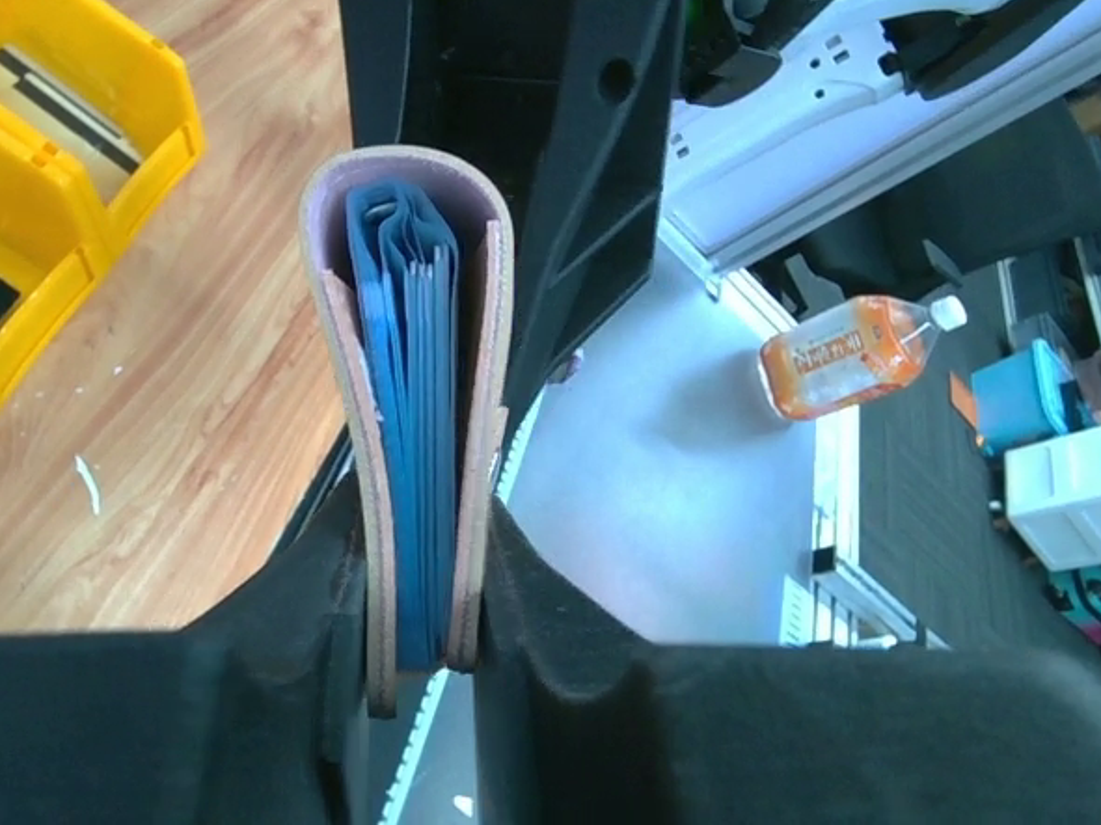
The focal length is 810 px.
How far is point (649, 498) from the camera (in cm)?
72.0
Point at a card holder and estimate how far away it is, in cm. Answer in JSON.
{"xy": [408, 257], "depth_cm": 10.3}
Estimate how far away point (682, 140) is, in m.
0.520
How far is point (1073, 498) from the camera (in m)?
3.088
